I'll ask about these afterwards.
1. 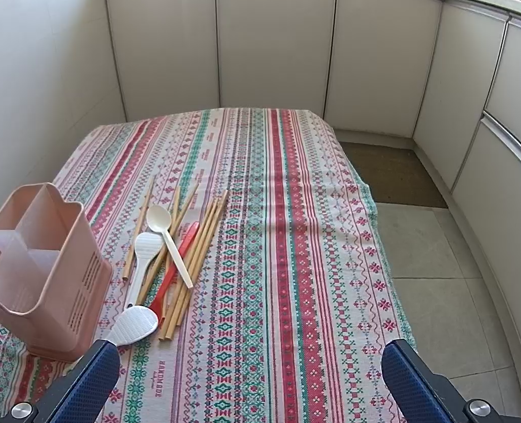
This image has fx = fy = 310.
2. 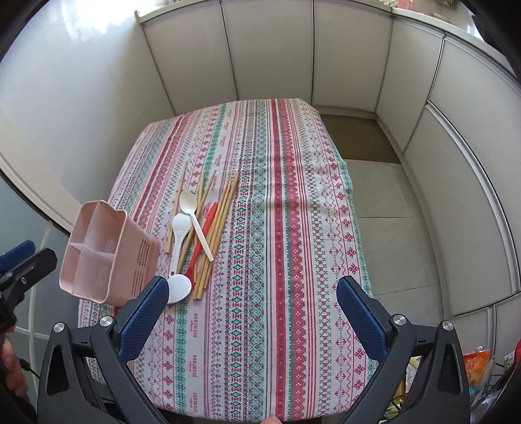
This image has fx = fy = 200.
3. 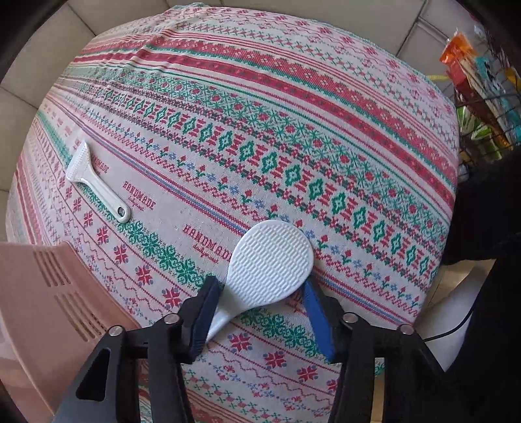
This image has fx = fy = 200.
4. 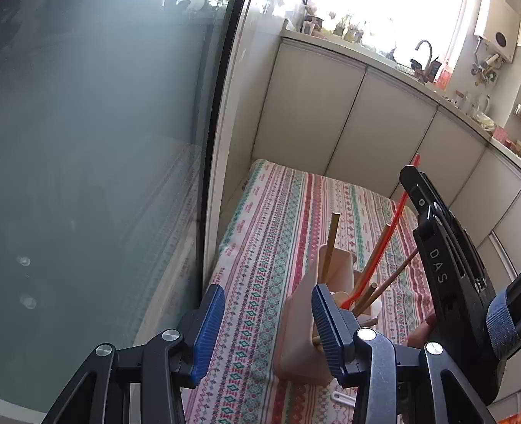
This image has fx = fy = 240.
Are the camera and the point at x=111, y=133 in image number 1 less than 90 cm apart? yes
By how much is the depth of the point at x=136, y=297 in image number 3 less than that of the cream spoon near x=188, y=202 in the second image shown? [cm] 25.3 cm
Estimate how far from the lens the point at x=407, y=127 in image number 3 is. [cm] roughly 12.6 cm
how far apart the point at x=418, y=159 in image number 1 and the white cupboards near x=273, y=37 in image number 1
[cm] roughly 78.0 cm
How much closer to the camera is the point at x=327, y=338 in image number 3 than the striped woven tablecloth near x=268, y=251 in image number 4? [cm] 39.2 cm
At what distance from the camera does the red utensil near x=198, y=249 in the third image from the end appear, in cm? roughly 33.4 cm
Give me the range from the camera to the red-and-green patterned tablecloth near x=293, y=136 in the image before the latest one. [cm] roughly 13.0 cm
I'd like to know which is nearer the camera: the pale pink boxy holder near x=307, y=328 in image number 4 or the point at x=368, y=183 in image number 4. the pale pink boxy holder near x=307, y=328 in image number 4
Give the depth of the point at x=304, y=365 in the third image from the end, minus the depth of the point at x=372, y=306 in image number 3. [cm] 11.4 cm
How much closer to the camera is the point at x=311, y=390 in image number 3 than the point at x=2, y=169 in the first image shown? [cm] 39.5 cm
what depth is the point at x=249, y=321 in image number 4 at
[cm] roughly 33.8 cm
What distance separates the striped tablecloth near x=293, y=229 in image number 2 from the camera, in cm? roughly 34.2 cm
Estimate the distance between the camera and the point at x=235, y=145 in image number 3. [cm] roughly 13.2 cm
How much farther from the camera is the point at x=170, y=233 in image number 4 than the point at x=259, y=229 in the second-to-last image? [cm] 10.0 cm
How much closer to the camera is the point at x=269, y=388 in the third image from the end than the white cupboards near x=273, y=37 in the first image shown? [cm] 75.1 cm
